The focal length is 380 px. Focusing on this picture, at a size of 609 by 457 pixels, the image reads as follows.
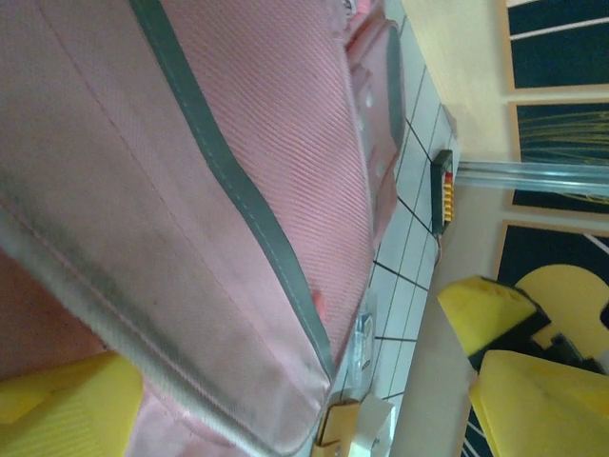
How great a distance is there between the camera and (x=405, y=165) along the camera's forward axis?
0.539 metres

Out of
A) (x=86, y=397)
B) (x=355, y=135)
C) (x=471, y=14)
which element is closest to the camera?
(x=86, y=397)

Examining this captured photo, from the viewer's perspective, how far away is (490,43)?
1.538 feet

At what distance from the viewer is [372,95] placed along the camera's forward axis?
0.256 meters

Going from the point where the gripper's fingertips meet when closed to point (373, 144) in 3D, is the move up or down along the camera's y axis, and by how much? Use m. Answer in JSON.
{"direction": "up", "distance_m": 0.097}

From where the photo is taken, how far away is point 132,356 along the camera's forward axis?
87 millimetres

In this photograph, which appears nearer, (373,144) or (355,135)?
(355,135)

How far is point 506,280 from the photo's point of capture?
742mm

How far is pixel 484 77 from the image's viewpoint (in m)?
0.535

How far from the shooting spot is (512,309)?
0.807 ft

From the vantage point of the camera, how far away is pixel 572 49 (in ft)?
1.459

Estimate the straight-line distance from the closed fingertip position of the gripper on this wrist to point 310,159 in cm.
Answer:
9.2

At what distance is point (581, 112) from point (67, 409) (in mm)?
698

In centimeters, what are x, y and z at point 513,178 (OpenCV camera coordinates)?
(43.3, -10.7, 76.9)

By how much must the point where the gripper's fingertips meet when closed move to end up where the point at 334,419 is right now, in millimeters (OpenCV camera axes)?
(36, 188, 348)

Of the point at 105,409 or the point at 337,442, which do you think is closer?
the point at 105,409

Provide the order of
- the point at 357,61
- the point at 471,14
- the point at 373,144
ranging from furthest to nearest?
the point at 471,14 → the point at 373,144 → the point at 357,61

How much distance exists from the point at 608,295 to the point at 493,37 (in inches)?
20.18

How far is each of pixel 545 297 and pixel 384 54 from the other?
0.649m

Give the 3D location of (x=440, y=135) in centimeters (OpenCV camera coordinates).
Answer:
(23.6, -16.3, 64.4)

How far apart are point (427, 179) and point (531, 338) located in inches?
16.29

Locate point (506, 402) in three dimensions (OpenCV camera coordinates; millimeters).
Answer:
(44, 37, 81)

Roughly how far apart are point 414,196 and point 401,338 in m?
0.247

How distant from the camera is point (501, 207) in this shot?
2.563ft

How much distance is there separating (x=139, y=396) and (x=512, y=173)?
84.1 cm

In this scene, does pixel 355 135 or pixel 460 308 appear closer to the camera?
pixel 355 135

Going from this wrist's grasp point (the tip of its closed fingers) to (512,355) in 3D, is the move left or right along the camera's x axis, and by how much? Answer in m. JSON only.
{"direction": "right", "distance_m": 0.048}
